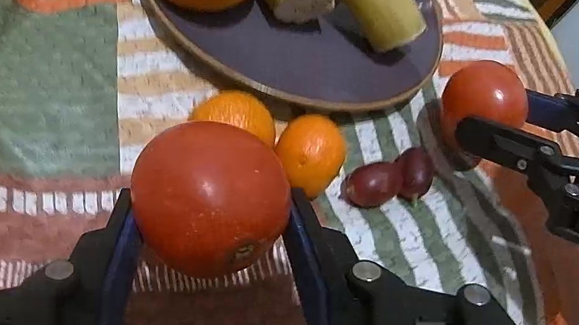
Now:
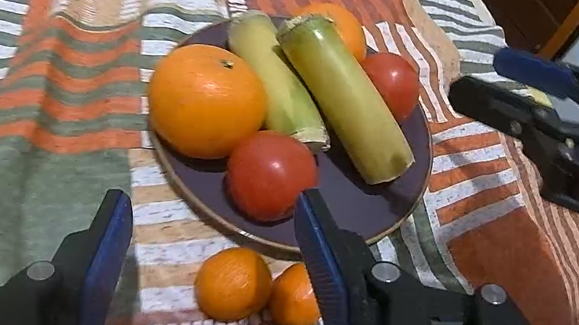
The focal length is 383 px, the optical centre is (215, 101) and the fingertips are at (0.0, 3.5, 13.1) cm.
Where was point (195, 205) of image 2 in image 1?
[187, 50]
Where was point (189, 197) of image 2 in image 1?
[181, 41]
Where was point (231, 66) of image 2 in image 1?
out of view
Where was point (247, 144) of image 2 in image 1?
out of view
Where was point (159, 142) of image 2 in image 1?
out of view
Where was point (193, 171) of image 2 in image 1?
[185, 21]
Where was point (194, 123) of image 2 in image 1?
out of view
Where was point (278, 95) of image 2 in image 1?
out of view
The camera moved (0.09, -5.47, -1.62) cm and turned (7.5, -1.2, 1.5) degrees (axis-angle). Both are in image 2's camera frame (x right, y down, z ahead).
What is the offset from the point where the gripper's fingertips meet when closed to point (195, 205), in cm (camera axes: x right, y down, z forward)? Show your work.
In image 1: (187, 50)
Lens distortion: small
With the camera's turn undone = (187, 50) rotated by (-7.5, 1.2, -1.5) degrees = (195, 101)
Shift in y = 101 − 205 = -104 px
Pixels from centre = 101 − 101 = 0 px
Depth = (focal length × move down − pixels from centre × move ahead) / shift = (383 × (-5.47) − 0 × (-1.62)) / (-104) = (-2095.01 − 0) / (-104) = -2095.01 / (-104) = 20.1 cm
Right of the camera ≈ -1.1 cm
Down from the camera ≈ 5.7 cm
From the fingertips = (right, down, depth) − fingertips = (-1.1, 5.7, 20.1) − (0.0, 3.5, 13.1) = (-1.1, 2.2, 7.0) cm
Between the fingers? no
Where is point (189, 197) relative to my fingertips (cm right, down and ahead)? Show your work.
In image 1: (181, 41)
Lens distortion: small
With the camera's turn undone = (181, 41) rotated by (-7.5, 1.2, -1.5) degrees = (189, 92)
Shift in y = 92 − 197 = -105 px
Pixels from centre = 92 − 101 = -9 px
Depth = (focal length × move down − pixels from centre × move ahead) / shift = (383 × (-5.47) − (-9) × (-1.62)) / (-105) = (-2095.01 − 14.58) / (-105) = -2109.59 / (-105) = 20.1 cm
Right of the camera ≈ -1.4 cm
Down from the camera ≈ 5.2 cm
From the fingertips = (right, down, depth) − fingertips = (-1.4, 5.2, 20.1) − (0.0, 3.5, 13.1) = (-1.4, 1.7, 7.0) cm
Between the fingers? no
